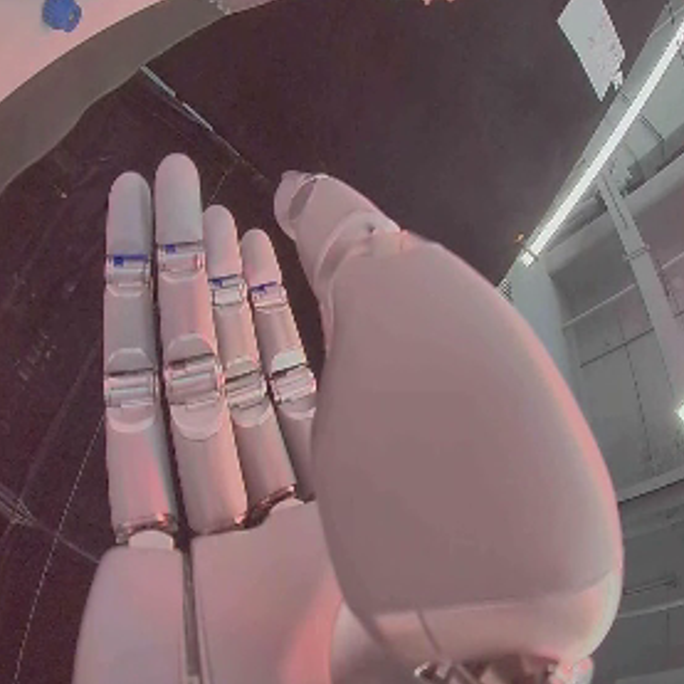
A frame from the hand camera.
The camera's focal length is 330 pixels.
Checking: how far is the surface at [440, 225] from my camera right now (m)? Its depth is about 1.007 metres.
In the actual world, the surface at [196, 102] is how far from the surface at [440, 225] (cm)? Just about 79.5 centimetres.
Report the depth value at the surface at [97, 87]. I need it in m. It's roughly 0.216 metres from the lens.
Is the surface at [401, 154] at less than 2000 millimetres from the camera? yes
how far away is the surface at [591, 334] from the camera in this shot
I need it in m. I'd say 2.566 metres.
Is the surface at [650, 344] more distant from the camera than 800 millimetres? yes
